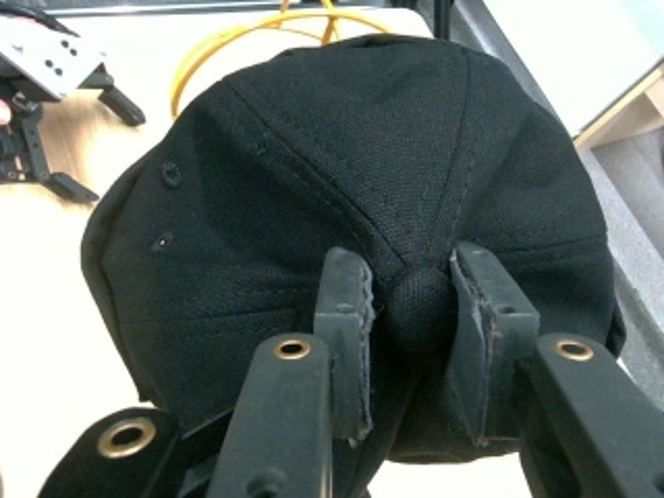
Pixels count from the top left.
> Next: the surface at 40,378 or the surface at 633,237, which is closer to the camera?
the surface at 40,378
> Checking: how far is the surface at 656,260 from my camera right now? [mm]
about 1412 mm
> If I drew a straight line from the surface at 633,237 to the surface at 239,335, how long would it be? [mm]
about 1668 mm
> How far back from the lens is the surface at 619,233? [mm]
about 1416 mm
